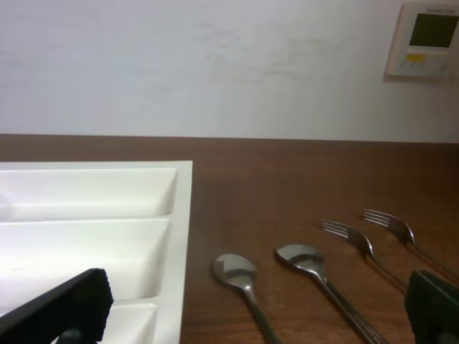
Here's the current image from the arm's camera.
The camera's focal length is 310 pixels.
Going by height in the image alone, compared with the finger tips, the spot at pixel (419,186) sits higher.
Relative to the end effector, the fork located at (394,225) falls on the right.
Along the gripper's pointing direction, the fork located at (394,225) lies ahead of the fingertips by 26.7 centimeters.
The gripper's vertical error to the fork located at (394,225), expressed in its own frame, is 16.0 centimeters down.
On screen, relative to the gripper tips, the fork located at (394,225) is higher.
